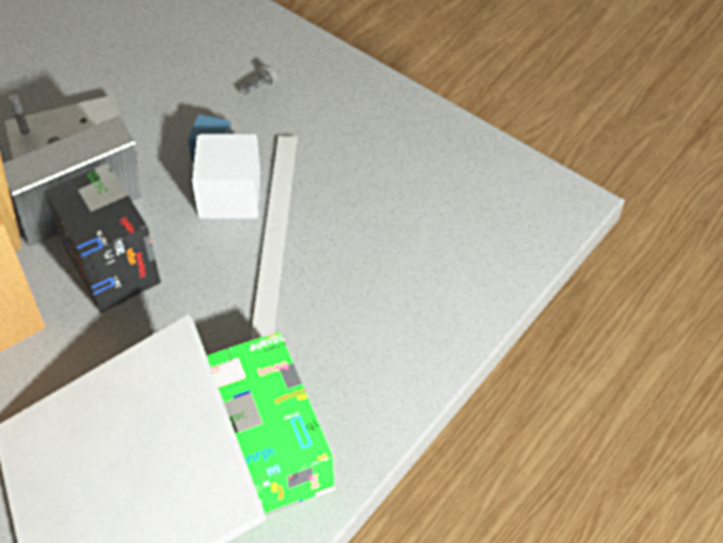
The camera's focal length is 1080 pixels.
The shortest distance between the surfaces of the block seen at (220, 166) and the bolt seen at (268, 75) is 9 centimetres.
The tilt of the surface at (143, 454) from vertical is 68 deg.
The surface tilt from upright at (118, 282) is 0 deg.
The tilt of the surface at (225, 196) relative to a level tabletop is 90 deg.
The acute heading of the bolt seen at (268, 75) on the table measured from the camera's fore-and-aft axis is 45 deg.
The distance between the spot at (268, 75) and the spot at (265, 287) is 23 centimetres.
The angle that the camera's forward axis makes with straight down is 35 deg.
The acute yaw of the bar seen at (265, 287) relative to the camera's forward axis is 2 deg.
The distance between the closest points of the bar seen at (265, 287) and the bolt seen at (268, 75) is 6 centimetres.
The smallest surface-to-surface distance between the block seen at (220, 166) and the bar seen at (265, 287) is 1 centimetre.
